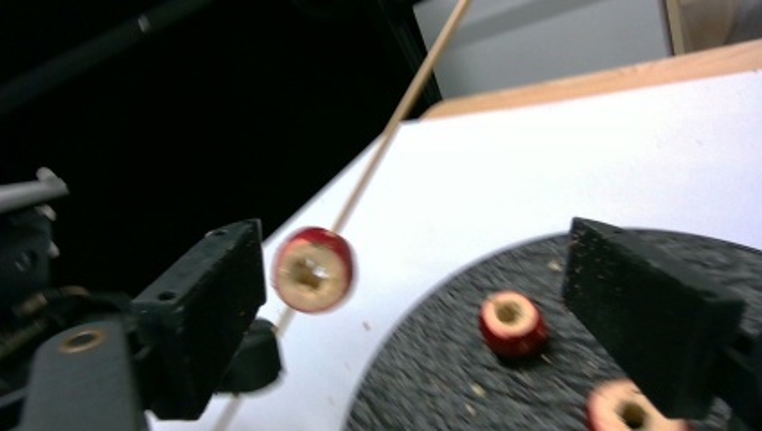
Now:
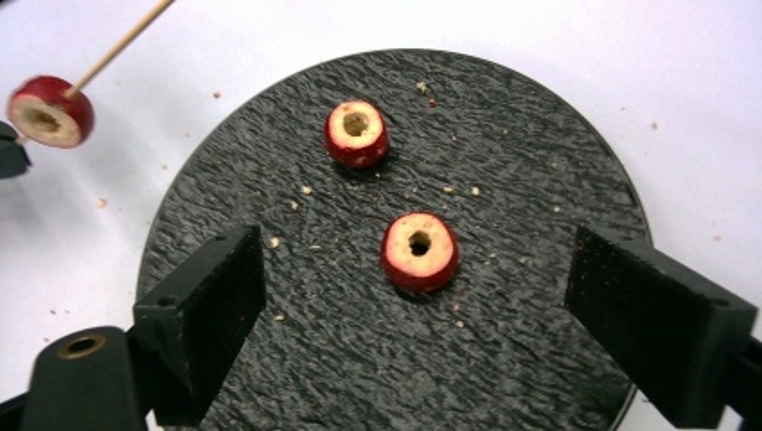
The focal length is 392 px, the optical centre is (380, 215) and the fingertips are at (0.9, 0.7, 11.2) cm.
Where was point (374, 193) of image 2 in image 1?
[548, 376]
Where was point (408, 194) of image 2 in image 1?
[585, 370]
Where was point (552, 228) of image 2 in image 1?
out of view
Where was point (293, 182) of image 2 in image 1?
[461, 385]
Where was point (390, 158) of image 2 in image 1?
[552, 340]
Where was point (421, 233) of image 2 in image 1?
[629, 405]
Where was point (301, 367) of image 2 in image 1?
out of view
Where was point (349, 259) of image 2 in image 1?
out of view
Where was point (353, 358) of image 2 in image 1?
out of view
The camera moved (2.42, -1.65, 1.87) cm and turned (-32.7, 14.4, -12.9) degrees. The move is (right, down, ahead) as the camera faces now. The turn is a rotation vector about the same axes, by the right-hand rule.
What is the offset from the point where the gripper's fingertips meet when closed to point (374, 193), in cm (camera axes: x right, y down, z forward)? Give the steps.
In image 1: (548, 376)
Lens distortion: small
Corrected for the turn = (548, 376) rotated by (32.7, -14.4, 12.9) degrees = (421, 160)
Disparity in x = 421 - 374 = 47 px
Pixels from centre = 421 - 380 = 41 px
Depth = (focal length * move right - pixels from centre * move ahead) / disparity = (392 * 2.42 - 41 * 1.87) / 47 = (948.64 - 76.67) / 47 = 871.97 / 47 = 18.6 cm
Right of the camera = (x - centre x) * depth / focal length = (374 - 380) * 18.6 / 392 = -0.3 cm
Down from the camera = (y - centre y) * depth / focal length = (193 - 215) * 18.6 / 392 = -1.0 cm
Offset = (right, down, depth) - fingertips = (-0.3, -1.0, 18.6) - (0.9, 0.7, 11.2) = (-1.2, -1.7, 7.4) cm
Between the fingers? no
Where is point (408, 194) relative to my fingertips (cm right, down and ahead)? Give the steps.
In image 1: (585, 370)
Lens distortion: small
Corrected for the turn = (585, 370) rotated by (32.7, -14.4, 12.9) degrees = (452, 161)
Disparity in x = 452 - 408 = 44 px
Pixels from centre = 452 - 380 = 72 px
Depth = (focal length * move right - pixels from centre * move ahead) / disparity = (392 * 2.42 - 72 * 1.87) / 44 = (948.64 - 134.64) / 44 = 814 / 44 = 18.5 cm
Right of the camera = (x - centre x) * depth / focal length = (408 - 380) * 18.5 / 392 = 1.3 cm
Down from the camera = (y - centre y) * depth / focal length = (194 - 215) * 18.5 / 392 = -1.0 cm
Offset = (right, down, depth) - fingertips = (1.3, -1.0, 18.5) - (0.9, 0.7, 11.2) = (0.4, -1.7, 7.3) cm
Between the fingers? no
